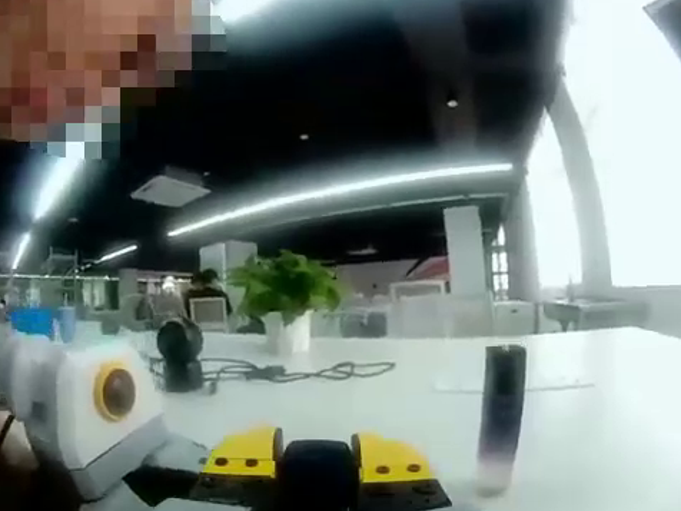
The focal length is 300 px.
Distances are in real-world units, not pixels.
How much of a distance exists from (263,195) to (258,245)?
1.287 metres

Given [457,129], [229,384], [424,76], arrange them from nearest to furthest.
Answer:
[229,384] < [424,76] < [457,129]

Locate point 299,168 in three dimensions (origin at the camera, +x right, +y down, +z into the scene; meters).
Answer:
(-0.490, -1.080, 3.604)

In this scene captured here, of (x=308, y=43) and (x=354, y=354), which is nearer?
(x=354, y=354)

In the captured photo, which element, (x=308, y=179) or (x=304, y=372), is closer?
(x=304, y=372)

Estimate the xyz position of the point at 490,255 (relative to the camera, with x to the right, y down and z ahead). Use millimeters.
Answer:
(2586, -48, 4808)

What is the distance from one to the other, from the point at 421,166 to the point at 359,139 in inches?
37.86

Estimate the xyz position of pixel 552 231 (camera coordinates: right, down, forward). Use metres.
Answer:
(2.321, -0.327, 2.725)

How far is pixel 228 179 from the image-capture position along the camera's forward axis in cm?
366.7

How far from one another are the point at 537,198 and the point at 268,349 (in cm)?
360.4

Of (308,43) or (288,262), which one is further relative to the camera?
(308,43)

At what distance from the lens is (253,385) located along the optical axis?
1.736 ft

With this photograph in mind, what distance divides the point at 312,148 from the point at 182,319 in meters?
3.027

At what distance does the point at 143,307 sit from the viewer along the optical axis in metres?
4.257

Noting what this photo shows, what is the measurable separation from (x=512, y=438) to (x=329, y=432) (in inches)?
8.97

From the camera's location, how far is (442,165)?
11.598 feet

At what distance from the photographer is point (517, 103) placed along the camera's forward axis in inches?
90.85

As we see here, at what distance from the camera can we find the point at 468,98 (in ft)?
7.730

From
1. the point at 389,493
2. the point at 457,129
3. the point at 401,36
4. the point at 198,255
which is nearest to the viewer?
the point at 389,493

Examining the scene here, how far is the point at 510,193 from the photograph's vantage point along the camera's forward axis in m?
4.259

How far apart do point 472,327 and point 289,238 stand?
4154 millimetres

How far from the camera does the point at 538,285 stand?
3246 millimetres

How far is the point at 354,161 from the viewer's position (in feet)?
11.580
